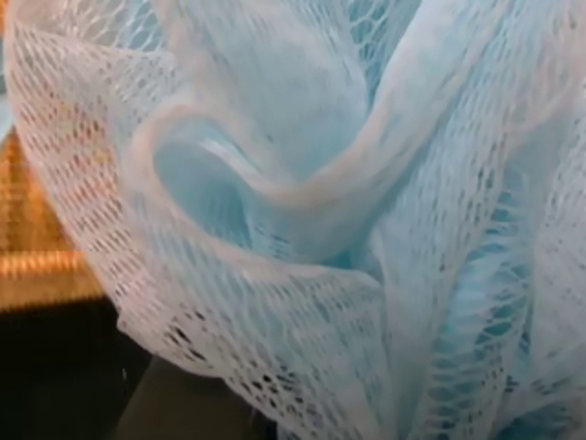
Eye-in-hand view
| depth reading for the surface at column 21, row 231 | 27.0 cm |
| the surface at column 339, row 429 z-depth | 7.1 cm |
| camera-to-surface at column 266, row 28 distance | 7.6 cm |
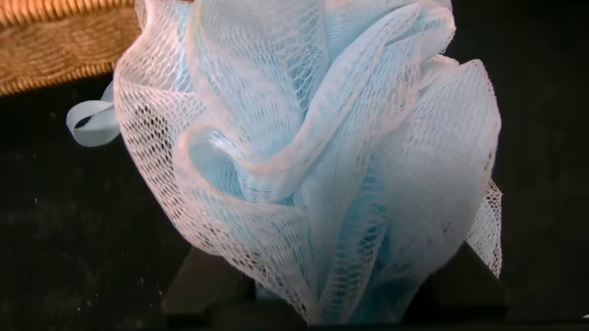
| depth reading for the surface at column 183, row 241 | 18.2 cm |
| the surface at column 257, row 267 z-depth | 7.1 cm |
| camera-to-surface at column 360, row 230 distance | 7.3 cm |
